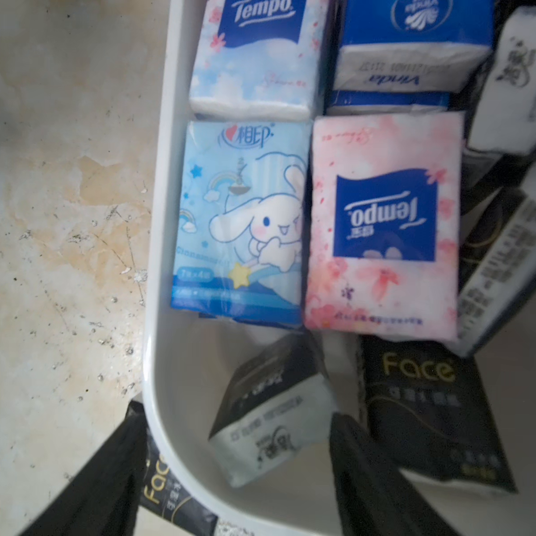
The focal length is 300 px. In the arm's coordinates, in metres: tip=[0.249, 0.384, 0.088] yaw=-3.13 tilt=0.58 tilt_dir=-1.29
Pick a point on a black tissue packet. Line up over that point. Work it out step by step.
Black tissue packet: pixel (428, 406)
Going straight down, the gripper lands at: (231, 422)
Error right in the picture ≈ 0.072 m
Error up in the picture ≈ 0.002 m
Picture right, in the arm's axes = (cos(yaw), sin(yaw)) = (cos(-3.13), sin(-3.13)) = (-1.000, -0.012)
Picture up, in the arm's axes = (-sin(yaw), cos(yaw)) = (0.012, -1.000)
Move = error right × picture right + error up × picture up = 0.072 × (-1.000, -0.012) + 0.002 × (0.012, -1.000) = (-0.072, -0.003) m
Goal = tip + move = (0.249, 0.384) + (-0.072, -0.003) = (0.177, 0.381) m
Distance to move = √((-0.072)² + (-0.003)²) = 0.072 m
Lined up already (within 0.02 m)? 0.072 ≥ 0.02, so no
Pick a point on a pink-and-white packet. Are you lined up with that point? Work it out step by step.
Pink-and-white packet: pixel (386, 161)
Going straight down, the gripper lands at: (231, 422)
Error right in the picture ≈ 0.053 m
Error up in the picture ≈ 0.083 m
Picture right, in the arm's axes = (cos(yaw), sin(yaw)) = (cos(-3.13), sin(-3.13)) = (-1.000, -0.012)
Picture up, in the arm's axes = (-sin(yaw), cos(yaw)) = (0.012, -1.000)
Move = error right × picture right + error up × picture up = 0.053 × (-1.000, -0.012) + 0.083 × (0.012, -1.000) = (-0.052, -0.084) m
Goal = tip + move = (0.249, 0.384) + (-0.052, -0.084) = (0.197, 0.300) m
Distance to move = √((-0.052)² + (-0.084)²) = 0.099 m
Lined up (within 0.02 m)? 0.099 ≥ 0.02, so no
